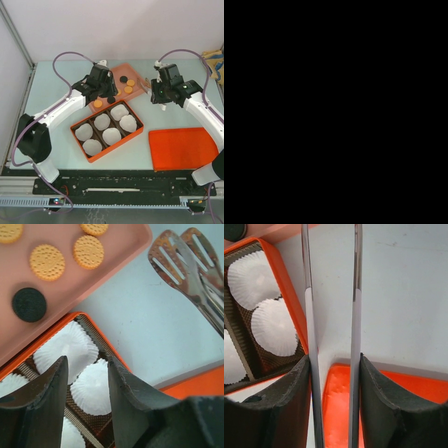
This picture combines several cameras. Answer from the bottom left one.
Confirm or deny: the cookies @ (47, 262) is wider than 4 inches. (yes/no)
No.

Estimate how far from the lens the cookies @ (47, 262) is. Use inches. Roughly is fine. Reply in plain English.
In this image, the depth of the cookies @ (47, 262) is roughly 11 inches.

